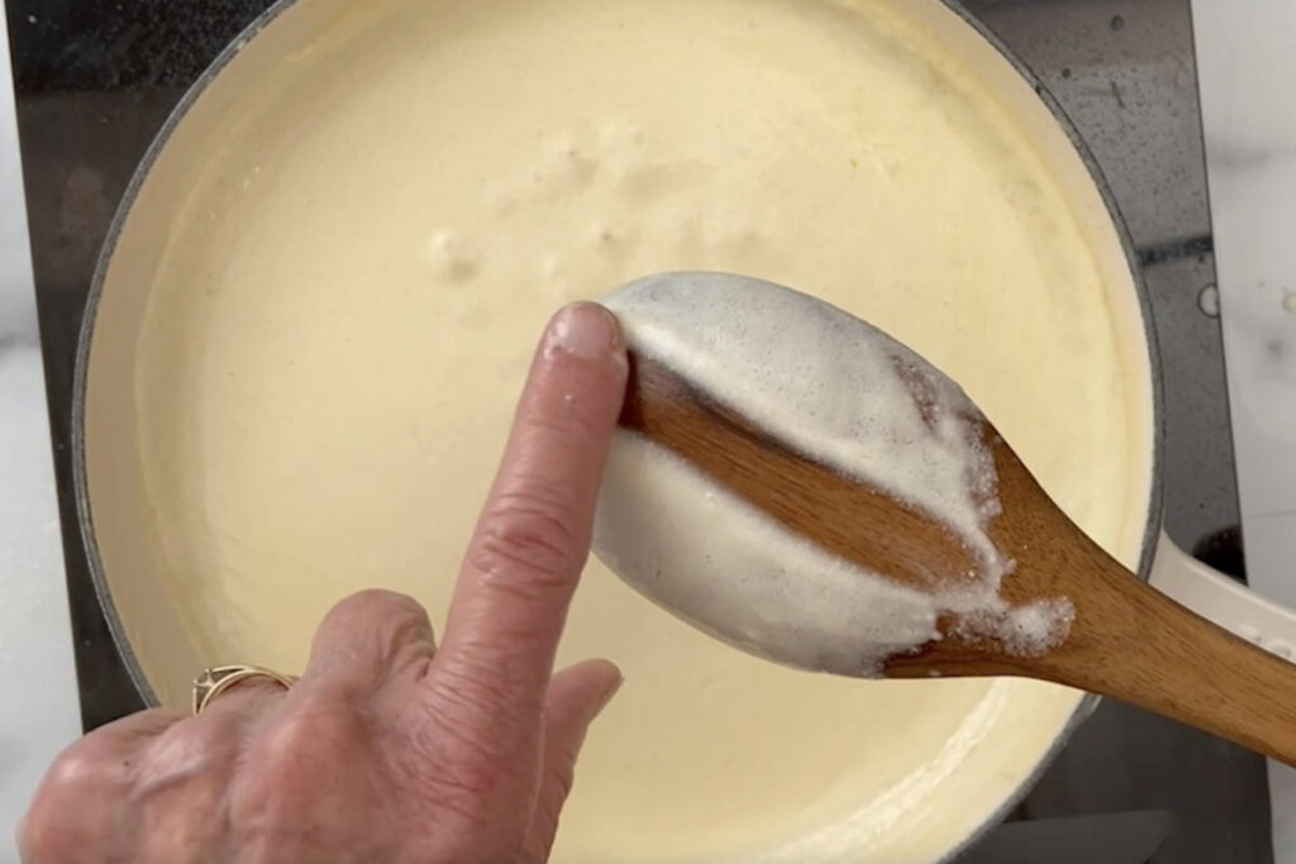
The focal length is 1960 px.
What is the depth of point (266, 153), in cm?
50.7
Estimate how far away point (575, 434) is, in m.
0.374
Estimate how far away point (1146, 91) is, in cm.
52.8
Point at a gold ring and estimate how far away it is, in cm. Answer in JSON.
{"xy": [228, 681], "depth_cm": 39.4}
